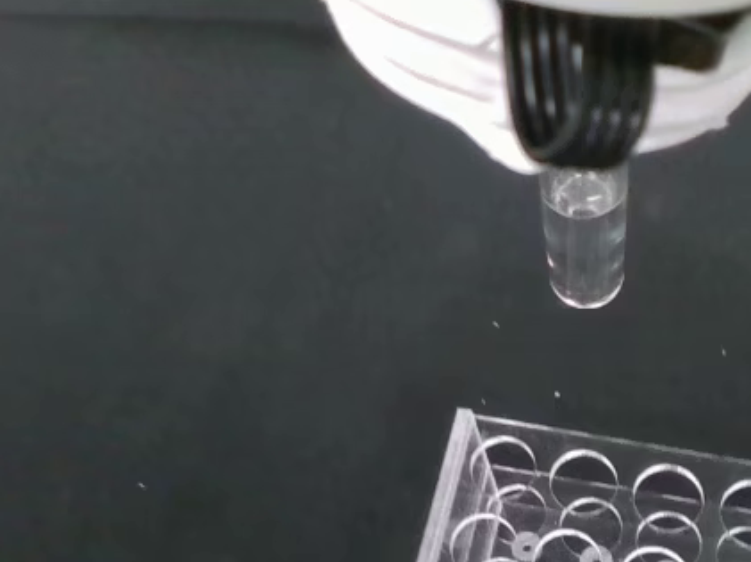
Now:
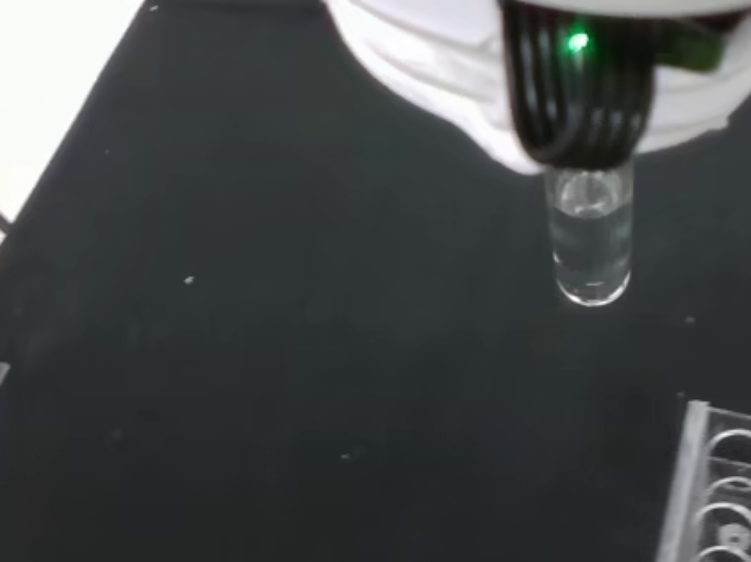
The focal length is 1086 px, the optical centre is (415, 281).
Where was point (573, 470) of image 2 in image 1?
[346, 483]
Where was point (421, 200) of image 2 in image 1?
[218, 212]
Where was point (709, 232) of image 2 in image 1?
[496, 240]
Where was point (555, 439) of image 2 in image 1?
[331, 453]
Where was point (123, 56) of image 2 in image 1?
out of view
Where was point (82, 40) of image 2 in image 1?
out of view
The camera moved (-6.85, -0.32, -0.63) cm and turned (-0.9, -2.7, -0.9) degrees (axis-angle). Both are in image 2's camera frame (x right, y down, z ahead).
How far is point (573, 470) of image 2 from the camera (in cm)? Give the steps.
Match in image 1: (346, 483)
Lens distortion: small
Corrected for the turn = (346, 483) rotated by (0.9, 2.7, 0.9) degrees = (394, 464)
Disparity in x = 394 - 573 = -179 px
Pixels from centre = 394 - 415 = -21 px
Depth = (focal length * move right - pixels from centre * move ahead) / disparity = (1086 * (-6.85) - (-21) * (-0.63)) / (-179) = (-7439.1 - 13.23) / (-179) = -7452.33 / (-179) = 41.6 cm
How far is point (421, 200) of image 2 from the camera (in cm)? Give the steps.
Match in image 1: (218, 212)
Lens distortion: small
Corrected for the turn = (218, 212) rotated by (0.9, 2.7, 0.9) degrees = (271, 193)
Disparity in x = 271 - 421 = -150 px
Pixels from centre = 271 - 415 = -144 px
Depth = (focal length * move right - pixels from centre * move ahead) / disparity = (1086 * (-6.85) - (-144) * (-0.63)) / (-150) = (-7439.1 - 90.72) / (-150) = -7529.82 / (-150) = 50.2 cm
